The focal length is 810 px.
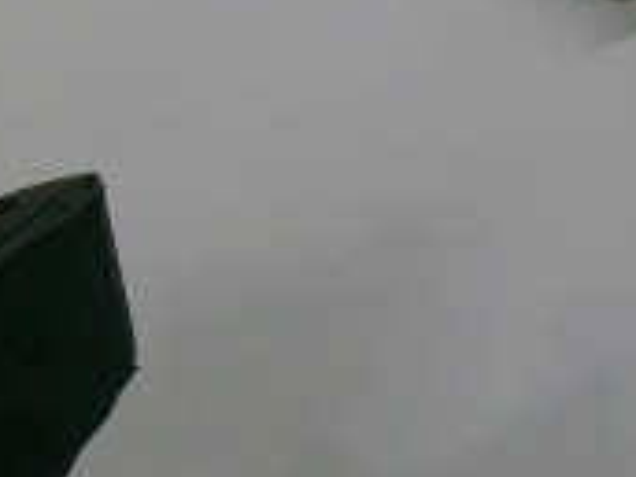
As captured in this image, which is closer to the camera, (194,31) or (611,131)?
(611,131)

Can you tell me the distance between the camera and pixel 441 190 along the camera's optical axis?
0.21 metres

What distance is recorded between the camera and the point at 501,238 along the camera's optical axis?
201 mm

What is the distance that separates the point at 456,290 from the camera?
192 millimetres

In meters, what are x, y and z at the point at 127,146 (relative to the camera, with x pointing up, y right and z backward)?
(0.025, -0.050, -0.232)

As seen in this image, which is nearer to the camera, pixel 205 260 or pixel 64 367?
pixel 64 367

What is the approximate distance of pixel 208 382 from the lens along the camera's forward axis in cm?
18.2

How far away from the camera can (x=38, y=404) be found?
0.263 feet

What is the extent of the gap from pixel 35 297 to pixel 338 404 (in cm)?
10.4

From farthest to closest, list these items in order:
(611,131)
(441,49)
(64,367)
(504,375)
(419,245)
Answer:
(441,49) → (611,131) → (419,245) → (504,375) → (64,367)

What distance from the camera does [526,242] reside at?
19.9cm

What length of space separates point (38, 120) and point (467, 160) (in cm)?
11.9

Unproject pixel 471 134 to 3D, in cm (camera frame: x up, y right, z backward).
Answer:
(2.9, 4.4, -22.5)

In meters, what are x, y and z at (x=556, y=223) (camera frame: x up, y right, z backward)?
(0.004, 0.062, -0.202)

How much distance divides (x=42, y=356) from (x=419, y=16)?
0.678 ft

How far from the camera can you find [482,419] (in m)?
0.17

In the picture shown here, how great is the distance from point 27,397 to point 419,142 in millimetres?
162

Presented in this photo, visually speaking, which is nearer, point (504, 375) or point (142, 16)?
point (504, 375)

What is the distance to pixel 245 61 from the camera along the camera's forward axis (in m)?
0.25

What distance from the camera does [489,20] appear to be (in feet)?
0.84

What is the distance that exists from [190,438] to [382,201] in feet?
0.25

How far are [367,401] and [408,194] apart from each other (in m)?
0.06

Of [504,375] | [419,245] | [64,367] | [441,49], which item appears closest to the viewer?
[64,367]
